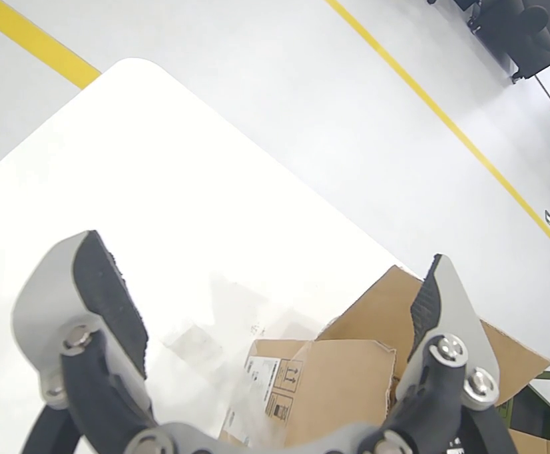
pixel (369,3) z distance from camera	211.6 cm
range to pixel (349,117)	170.2 cm
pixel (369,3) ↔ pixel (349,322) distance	244.7 cm
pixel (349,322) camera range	32.2 cm
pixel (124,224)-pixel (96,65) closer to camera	pixel (124,224)
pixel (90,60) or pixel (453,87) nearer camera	pixel (90,60)
